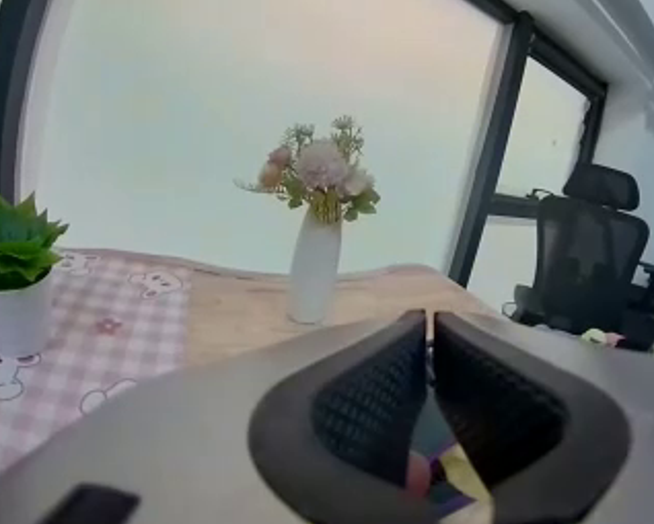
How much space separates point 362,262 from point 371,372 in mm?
1165

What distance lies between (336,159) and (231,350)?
0.984 ft

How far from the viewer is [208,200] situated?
98.6cm

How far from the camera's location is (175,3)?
698 mm

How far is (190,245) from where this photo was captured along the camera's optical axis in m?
1.03

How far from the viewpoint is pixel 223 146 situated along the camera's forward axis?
0.92 metres

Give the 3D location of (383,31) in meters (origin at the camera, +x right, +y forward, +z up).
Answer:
(0.154, 0.866, 0.788)

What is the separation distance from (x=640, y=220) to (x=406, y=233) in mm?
1034

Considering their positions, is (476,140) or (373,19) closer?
(373,19)

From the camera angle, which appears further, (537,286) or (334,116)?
(537,286)

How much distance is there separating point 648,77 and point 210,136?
2302 mm

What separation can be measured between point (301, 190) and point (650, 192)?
111.48 inches

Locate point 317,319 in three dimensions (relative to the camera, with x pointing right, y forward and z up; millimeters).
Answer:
(-16, 550, -96)

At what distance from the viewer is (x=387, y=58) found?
0.92m

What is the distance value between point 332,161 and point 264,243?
0.74 meters

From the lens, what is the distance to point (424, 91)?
1.00 m

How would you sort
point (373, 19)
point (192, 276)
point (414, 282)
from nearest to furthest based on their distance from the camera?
1. point (192, 276)
2. point (414, 282)
3. point (373, 19)

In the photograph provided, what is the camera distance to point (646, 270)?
4.205 ft

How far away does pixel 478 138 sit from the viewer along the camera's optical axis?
1150mm

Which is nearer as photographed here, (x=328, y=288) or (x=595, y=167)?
(x=328, y=288)

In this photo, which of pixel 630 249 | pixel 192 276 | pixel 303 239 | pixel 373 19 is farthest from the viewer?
pixel 630 249

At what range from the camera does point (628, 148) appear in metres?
1.18

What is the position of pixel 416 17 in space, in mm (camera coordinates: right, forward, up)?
(281, 863, 887)
